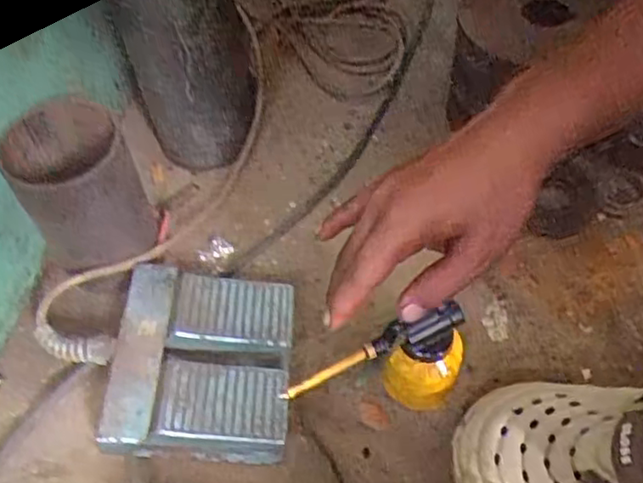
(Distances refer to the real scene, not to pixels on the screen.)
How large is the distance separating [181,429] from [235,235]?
248mm

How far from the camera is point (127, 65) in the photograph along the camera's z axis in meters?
0.750

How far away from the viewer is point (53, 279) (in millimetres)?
675

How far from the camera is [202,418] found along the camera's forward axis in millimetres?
533

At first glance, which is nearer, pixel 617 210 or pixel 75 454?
pixel 75 454

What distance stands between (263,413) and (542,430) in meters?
0.221

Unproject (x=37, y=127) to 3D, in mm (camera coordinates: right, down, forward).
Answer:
(-259, -104, 595)

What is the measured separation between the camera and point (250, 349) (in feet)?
1.968

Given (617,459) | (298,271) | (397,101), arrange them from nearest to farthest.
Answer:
(617,459)
(298,271)
(397,101)

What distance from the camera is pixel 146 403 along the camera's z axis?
533 millimetres

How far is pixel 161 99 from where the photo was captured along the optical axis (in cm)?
72.6

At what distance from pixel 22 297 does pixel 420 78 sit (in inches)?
19.74

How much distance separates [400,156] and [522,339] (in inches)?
10.95

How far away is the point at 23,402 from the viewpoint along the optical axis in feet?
1.960

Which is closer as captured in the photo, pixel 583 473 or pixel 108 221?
pixel 583 473

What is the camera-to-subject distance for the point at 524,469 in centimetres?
49.6

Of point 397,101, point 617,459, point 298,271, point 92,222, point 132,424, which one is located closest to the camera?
point 617,459

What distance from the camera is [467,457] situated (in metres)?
0.500

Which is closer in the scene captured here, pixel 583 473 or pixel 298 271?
pixel 583 473

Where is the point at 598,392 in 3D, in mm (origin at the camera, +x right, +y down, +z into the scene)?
(217, 118, 524)

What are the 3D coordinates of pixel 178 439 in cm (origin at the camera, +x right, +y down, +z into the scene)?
(-11.5, 15.9, 52.9)

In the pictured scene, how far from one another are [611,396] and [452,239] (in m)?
0.251

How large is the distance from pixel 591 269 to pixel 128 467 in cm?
46.6
